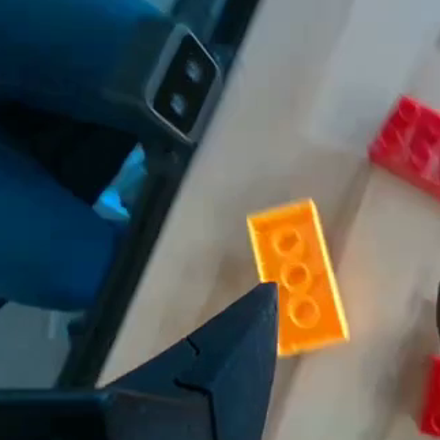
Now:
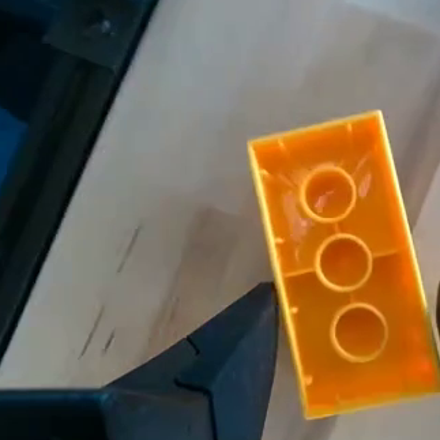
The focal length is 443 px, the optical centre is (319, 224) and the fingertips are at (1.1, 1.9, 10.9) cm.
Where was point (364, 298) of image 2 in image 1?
[307, 295]
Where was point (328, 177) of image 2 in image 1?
[289, 235]
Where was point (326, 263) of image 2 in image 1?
[288, 278]
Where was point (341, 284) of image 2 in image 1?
[296, 288]
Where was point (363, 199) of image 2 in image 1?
[305, 246]
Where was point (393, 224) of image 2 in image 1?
[319, 258]
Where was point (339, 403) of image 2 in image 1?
[295, 347]
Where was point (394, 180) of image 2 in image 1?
[320, 236]
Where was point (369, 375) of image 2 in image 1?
[310, 334]
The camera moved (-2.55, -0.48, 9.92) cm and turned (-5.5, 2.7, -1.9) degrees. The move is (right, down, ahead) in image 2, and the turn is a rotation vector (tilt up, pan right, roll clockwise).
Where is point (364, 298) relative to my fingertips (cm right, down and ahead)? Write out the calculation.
Match in image 1: (307, 295)
Lens distortion: small
Without the rotation = (307, 295) rotated by (5.5, -2.7, 1.9) degrees = (285, 251)
Parallax in x = 285 - 364 = -79 px
Pixels from centre = 285 - 319 = -34 px
Depth = (focal length · move right - pixels from centre · move ahead) / parallax = (443 · (-2.55) - (-34) · 9.92) / (-79) = (-1129.65 - (-337.28)) / (-79) = -792.37 / (-79) = 10.0 cm
Right of the camera = (x - centre x) · depth / focal length = (364 - 319) · 10.0 / 443 = 1.0 cm
Down from the camera = (y - centre y) · depth / focal length = (298 - 224) · 10.0 / 443 = 1.7 cm
Offset = (right, down, depth) - fingertips = (1.0, 1.7, 10.0) - (1.1, 1.9, 10.9) = (-0.1, -0.2, -0.9) cm
Between the fingers? yes
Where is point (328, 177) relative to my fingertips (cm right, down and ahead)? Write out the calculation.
Match in image 1: (289, 235)
Lens distortion: small
Without the rotation = (289, 235) rotated by (5.5, -2.7, 1.9) degrees = (268, 191)
Parallax in x = 268 - 328 = -60 px
Pixels from centre = 268 - 319 = -51 px
Depth = (focal length · move right - pixels from centre · move ahead) / parallax = (443 · (-2.55) - (-51) · 9.92) / (-60) = (-1129.65 - (-505.92)) / (-60) = -623.73 / (-60) = 10.4 cm
Right of the camera = (x - centre x) · depth / focal length = (328 - 319) · 10.4 / 443 = 0.2 cm
Down from the camera = (y - centre y) · depth / focal length = (177 - 224) · 10.4 / 443 = -1.1 cm
Offset = (right, down, depth) - fingertips = (0.2, -1.1, 10.4) - (1.1, 1.9, 10.9) = (-0.9, -3.0, -0.5) cm
Between the fingers? no
